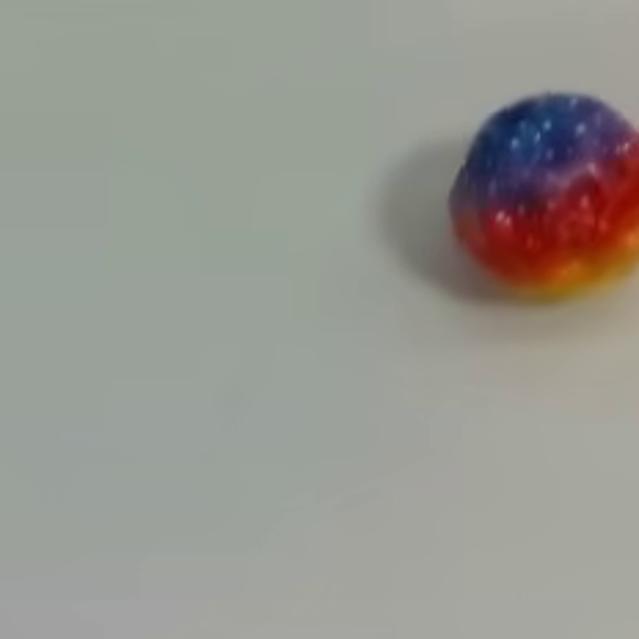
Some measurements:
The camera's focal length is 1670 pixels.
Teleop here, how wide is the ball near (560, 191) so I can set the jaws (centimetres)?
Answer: Measured across, the ball near (560, 191) comes to 6.5 centimetres.
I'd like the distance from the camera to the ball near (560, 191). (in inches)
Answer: Measured from the camera, the ball near (560, 191) is 20.6 inches away.
